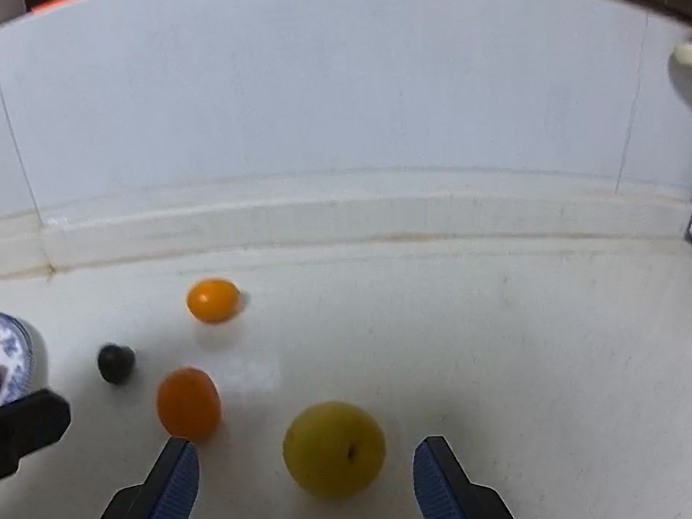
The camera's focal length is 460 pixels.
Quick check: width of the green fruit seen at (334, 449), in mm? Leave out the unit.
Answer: 45
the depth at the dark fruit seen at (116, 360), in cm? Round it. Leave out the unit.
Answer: 27
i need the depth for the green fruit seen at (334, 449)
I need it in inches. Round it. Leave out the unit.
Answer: 8
